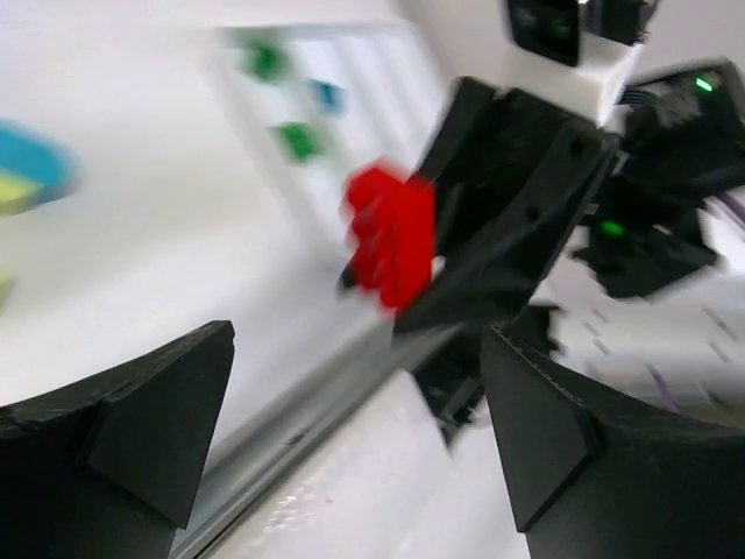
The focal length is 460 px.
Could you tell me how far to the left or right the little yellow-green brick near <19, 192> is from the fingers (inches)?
left: 9.4 in

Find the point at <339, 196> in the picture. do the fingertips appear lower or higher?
lower

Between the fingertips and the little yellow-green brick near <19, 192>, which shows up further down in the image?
the fingertips

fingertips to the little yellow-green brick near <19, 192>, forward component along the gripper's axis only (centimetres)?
16.3 cm

